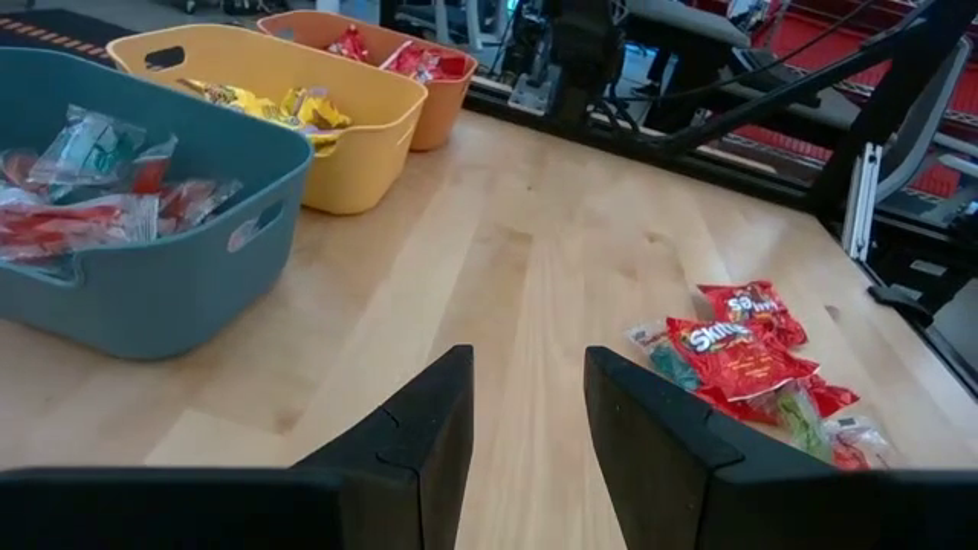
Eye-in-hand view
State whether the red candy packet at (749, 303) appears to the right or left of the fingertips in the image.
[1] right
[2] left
1
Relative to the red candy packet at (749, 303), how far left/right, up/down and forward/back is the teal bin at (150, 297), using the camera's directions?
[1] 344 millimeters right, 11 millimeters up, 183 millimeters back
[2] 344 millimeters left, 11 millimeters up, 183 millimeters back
2
